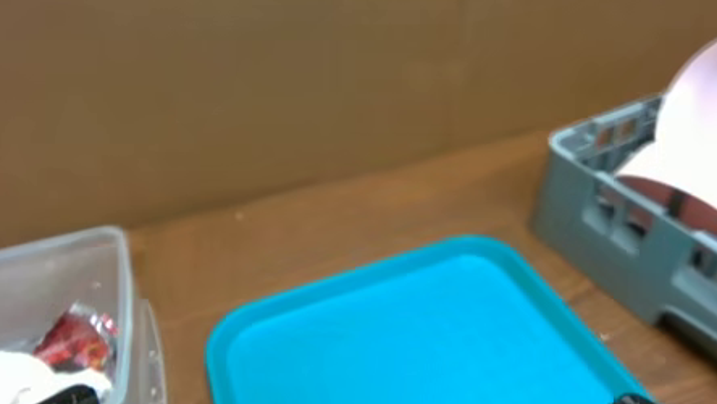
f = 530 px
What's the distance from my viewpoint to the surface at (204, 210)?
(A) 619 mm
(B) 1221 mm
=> (A)
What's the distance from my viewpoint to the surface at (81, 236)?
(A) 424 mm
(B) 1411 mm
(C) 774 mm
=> (A)
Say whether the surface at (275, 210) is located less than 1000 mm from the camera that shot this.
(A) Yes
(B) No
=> (A)
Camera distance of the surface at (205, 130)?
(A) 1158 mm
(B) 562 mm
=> (B)
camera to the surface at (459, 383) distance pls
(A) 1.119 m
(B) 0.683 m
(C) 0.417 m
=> (C)
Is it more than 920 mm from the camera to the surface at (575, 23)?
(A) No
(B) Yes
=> (A)
